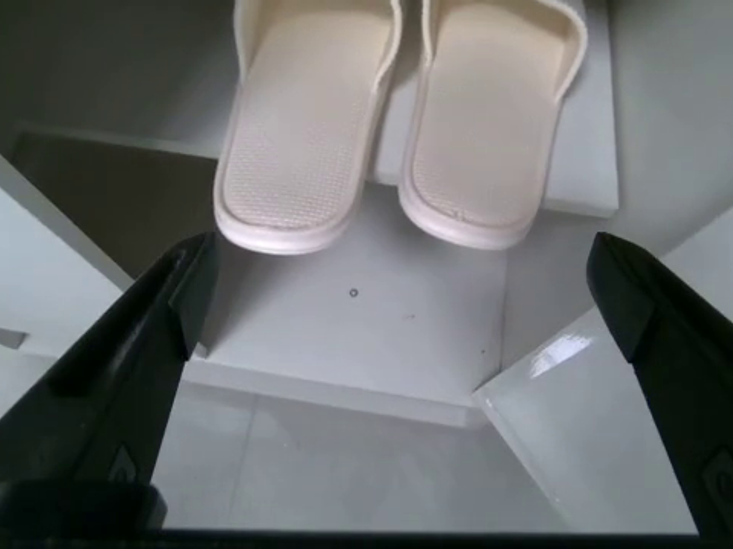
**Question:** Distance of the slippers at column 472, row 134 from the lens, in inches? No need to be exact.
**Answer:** roughly 10in

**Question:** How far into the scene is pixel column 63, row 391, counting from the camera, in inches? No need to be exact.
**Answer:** roughly 3in

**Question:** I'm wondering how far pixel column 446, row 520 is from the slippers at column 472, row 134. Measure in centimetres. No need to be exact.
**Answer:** roughly 45cm

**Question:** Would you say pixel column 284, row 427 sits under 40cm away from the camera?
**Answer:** no

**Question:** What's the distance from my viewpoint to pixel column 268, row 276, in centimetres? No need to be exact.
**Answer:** roughly 48cm

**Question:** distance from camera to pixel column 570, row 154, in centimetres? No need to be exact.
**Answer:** roughly 26cm

